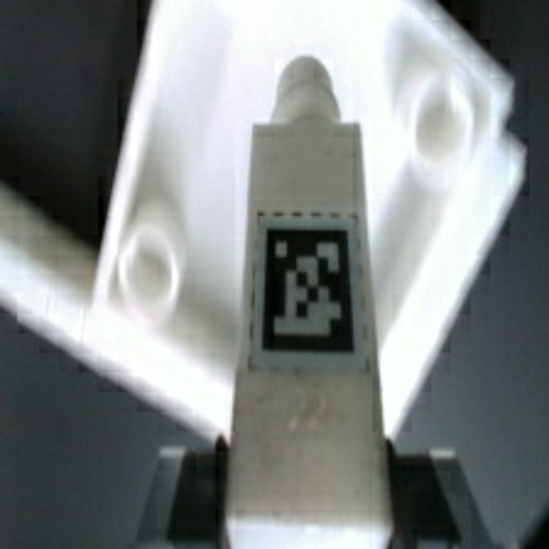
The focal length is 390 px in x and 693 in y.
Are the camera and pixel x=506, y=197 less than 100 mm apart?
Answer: no
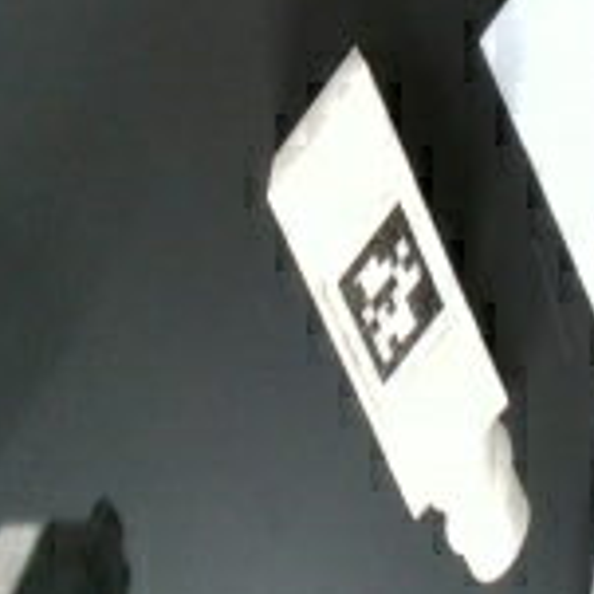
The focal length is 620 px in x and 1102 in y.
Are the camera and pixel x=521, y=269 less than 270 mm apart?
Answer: yes
